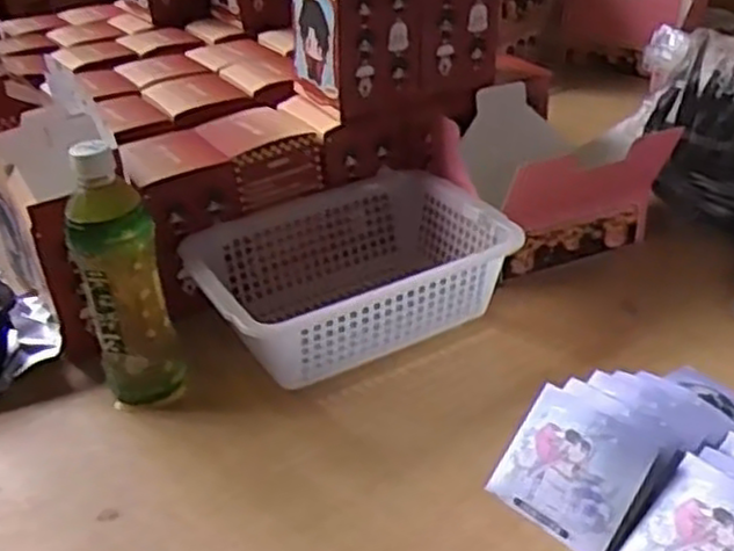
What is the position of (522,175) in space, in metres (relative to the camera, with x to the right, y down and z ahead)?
(0.130, -0.084, 0.721)

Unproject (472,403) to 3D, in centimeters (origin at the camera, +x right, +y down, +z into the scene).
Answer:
(8.2, 9.9, 66.8)

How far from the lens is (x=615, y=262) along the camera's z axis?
0.83 m

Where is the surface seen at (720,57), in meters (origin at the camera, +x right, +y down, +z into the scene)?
(0.351, -0.217, 0.858)

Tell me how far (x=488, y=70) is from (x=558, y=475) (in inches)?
17.58

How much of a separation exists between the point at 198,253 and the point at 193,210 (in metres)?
0.04

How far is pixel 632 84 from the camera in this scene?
1.26 metres

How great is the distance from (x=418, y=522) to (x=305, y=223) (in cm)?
32.9

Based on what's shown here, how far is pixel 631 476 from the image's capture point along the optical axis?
0.54 meters

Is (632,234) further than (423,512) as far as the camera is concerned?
Yes

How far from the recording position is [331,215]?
32.20 inches

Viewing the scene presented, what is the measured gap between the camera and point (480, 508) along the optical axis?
57.9 centimetres

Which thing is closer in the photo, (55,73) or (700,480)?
(700,480)

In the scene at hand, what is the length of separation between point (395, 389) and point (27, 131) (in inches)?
15.43

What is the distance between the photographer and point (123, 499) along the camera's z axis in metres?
0.61

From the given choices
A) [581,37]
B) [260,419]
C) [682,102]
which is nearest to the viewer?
[260,419]

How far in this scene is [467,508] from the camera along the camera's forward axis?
58.0 cm

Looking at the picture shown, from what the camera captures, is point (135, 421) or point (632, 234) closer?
point (135, 421)

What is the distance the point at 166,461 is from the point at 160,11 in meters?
0.72

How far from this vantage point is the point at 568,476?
1.834 feet

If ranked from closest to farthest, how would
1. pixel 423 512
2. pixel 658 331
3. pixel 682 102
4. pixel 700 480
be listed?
1. pixel 700 480
2. pixel 423 512
3. pixel 658 331
4. pixel 682 102

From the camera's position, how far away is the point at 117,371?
67.7cm

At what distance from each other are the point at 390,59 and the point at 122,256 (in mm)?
321
